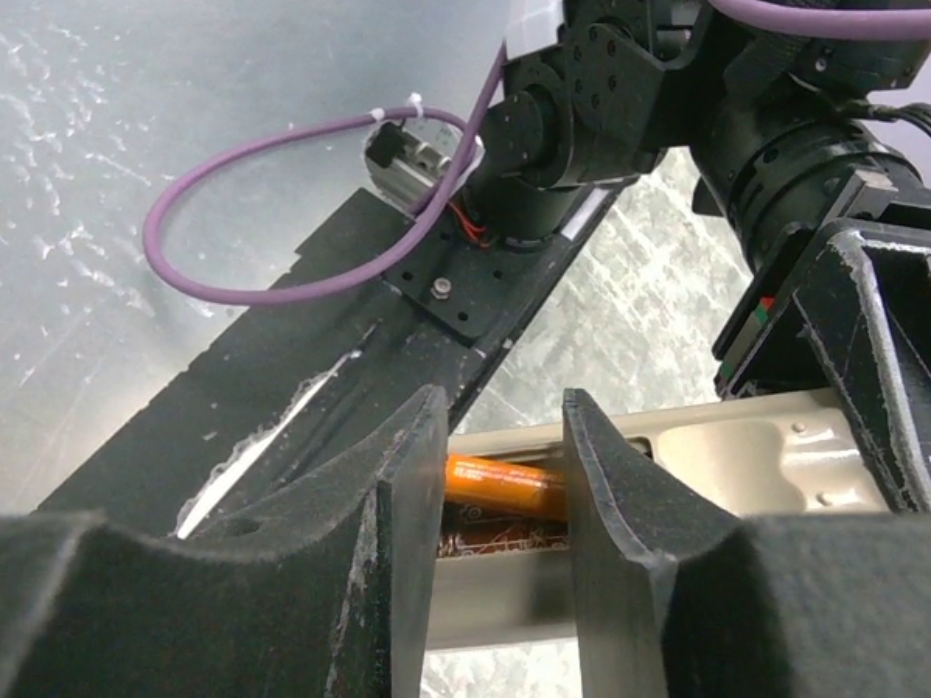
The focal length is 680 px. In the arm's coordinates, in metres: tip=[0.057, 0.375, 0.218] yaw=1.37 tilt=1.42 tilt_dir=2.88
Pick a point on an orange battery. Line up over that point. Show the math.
Orange battery: pixel (501, 487)
Where the gripper would land: (488, 423)
Offset right in the image ≈ -0.001 m
Offset up in the image ≈ -0.017 m
Image right, in the arm's axes = (cos(yaw), sin(yaw)) = (cos(1.37), sin(1.37)) = (0.199, 0.980)
Image up, in the arm's axes = (-sin(yaw), cos(yaw)) = (-0.980, 0.199)
Move = offset right × image right + offset up × image up = -0.001 × (0.199, 0.980) + (-0.017) × (-0.980, 0.199) = (0.016, -0.004) m
Goal = tip + move = (0.057, 0.375) + (0.016, -0.004) = (0.073, 0.371) m
Length of the move = √(0.016² + (-0.004)²) = 0.016 m
Lined up before moving (within 0.02 m)? 0.016 < 0.02, so yes
